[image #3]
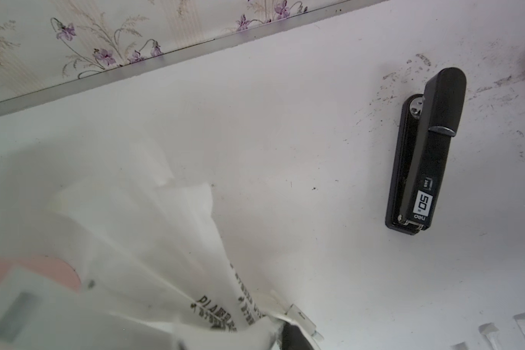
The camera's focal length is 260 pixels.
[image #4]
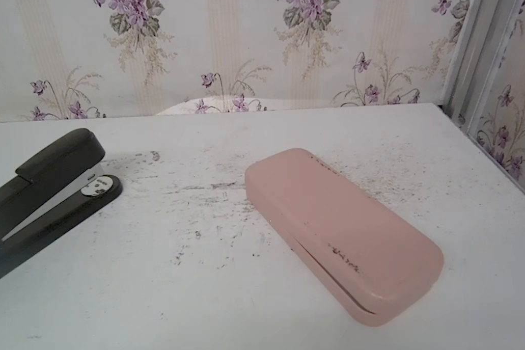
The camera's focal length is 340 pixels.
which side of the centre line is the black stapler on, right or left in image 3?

right

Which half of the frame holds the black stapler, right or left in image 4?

left

